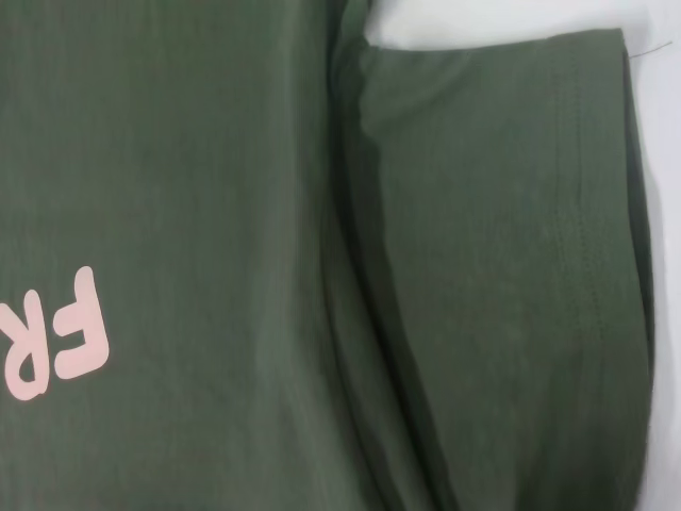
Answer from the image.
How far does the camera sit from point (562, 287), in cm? 19.6 cm.
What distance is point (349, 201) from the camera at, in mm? 231 mm.
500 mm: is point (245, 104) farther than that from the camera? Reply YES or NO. NO.
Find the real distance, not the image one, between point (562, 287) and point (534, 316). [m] 0.012 m.
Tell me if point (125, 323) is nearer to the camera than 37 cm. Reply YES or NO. YES.
